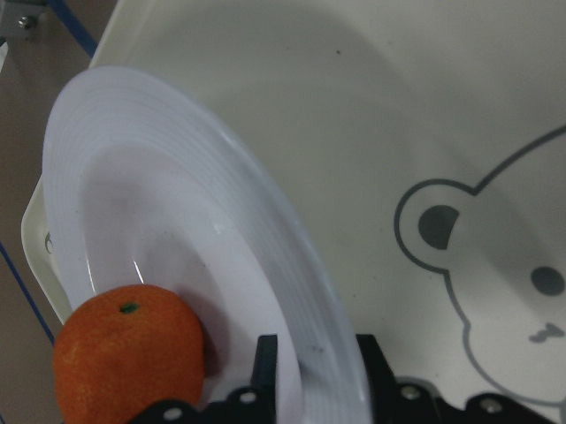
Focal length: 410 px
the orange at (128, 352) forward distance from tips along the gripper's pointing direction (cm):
2.3
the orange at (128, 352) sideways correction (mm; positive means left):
82
